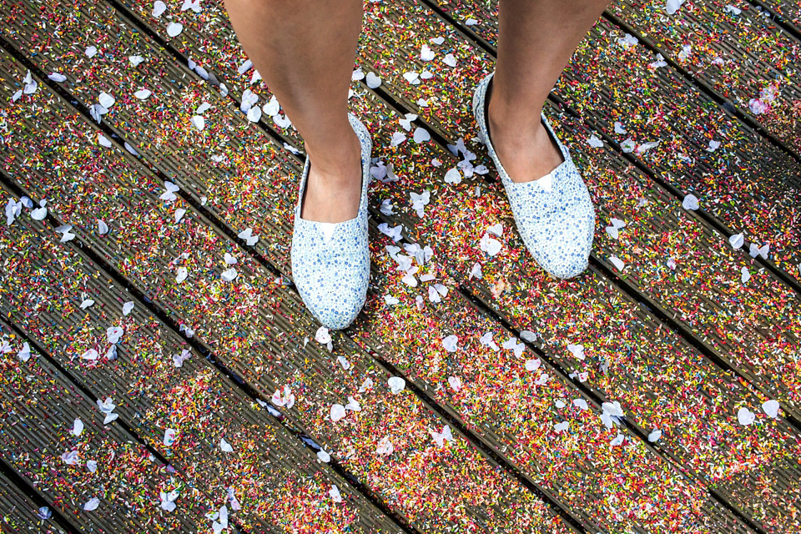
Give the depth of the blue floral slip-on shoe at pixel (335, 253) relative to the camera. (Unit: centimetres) 73.1 cm or so.
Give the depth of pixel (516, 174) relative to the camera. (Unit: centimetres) 74.8 cm or so.
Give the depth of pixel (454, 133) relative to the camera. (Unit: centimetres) 80.5 cm or so.
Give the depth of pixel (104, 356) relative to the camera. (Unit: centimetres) 77.2 cm or so.
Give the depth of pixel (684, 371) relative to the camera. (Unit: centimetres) 76.7 cm or so.
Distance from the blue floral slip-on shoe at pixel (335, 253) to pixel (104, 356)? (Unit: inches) Somewhere around 11.5 in.
